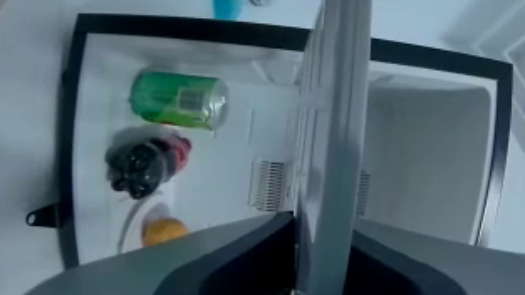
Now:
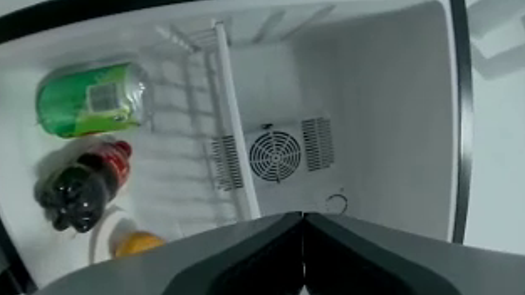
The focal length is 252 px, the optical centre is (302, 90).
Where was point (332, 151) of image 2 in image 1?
[365, 204]
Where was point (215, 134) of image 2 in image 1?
[266, 158]
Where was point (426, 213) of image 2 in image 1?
hidden
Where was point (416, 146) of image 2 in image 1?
[441, 216]
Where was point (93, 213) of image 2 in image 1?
[149, 186]
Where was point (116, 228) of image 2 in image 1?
[152, 210]
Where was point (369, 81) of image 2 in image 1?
[414, 147]
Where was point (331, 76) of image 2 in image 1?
[381, 134]
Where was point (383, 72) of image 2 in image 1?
[427, 142]
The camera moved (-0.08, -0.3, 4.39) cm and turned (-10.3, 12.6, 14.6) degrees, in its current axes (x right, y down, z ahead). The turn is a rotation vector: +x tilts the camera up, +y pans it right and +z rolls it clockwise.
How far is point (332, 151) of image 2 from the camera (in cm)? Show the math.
Same point in image 1: (365, 204)
Lens distortion: too large to triangulate
Depth ≈ 41.8 cm
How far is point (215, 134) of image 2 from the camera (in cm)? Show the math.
Same point in image 1: (266, 158)
Lens distortion: small
Corrected for the turn = (266, 158) rotated by (10.3, -12.6, -14.6) degrees = (223, 128)
Shift in x = 223 - 215 = 8 px, too small to triangulate
Depth ≈ 36.2 cm
